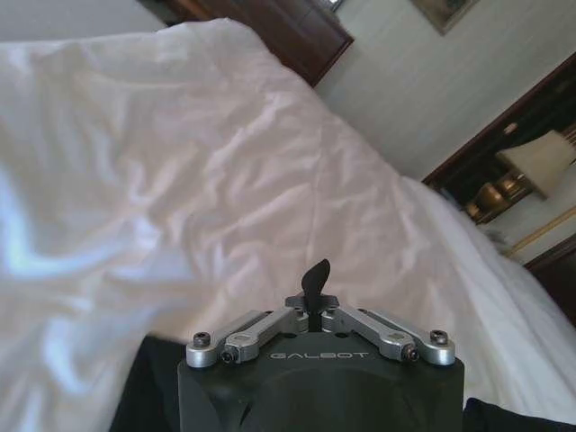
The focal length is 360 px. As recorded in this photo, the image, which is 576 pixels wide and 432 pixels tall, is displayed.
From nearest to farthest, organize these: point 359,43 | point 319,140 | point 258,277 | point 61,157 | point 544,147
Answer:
point 61,157 → point 258,277 → point 319,140 → point 544,147 → point 359,43

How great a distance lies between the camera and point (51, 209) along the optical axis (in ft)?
1.030

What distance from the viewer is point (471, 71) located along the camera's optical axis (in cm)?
324.1

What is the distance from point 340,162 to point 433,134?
2.896 metres

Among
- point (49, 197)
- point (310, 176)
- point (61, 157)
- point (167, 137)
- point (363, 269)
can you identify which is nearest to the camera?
point (49, 197)

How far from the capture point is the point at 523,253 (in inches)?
89.14

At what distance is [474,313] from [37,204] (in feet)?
3.477

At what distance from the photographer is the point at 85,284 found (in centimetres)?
29.7

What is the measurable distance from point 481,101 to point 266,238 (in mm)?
3605

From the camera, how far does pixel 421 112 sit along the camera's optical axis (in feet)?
11.369

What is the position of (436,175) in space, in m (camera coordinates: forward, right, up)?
(3.648, 1.500, 0.483)

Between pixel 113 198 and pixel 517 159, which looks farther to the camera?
pixel 517 159

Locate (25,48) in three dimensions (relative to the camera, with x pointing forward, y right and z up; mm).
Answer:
(390, -294, 193)

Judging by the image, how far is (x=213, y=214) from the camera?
0.468 meters

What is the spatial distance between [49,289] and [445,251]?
3.791ft

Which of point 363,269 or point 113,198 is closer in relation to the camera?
point 113,198

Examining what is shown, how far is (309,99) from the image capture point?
1.309 m

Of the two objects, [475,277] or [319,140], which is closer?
[319,140]

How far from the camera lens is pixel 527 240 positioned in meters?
2.292

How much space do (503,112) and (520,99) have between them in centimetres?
16.9

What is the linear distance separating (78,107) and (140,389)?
0.314 m

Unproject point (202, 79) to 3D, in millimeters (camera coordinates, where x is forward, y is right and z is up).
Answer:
(734, -183, 295)

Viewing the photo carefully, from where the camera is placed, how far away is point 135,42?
617 millimetres
